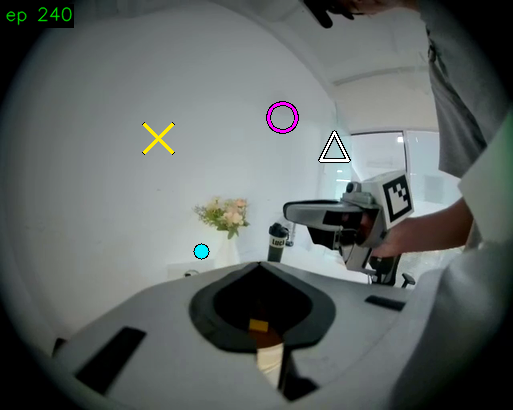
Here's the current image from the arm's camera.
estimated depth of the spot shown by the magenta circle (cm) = 68.8
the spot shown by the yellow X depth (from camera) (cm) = 34.7
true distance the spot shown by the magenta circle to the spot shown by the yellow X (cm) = 71.6
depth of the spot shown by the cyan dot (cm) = 51.3
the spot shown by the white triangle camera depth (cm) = 122.2
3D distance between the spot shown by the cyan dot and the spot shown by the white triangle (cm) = 165.8
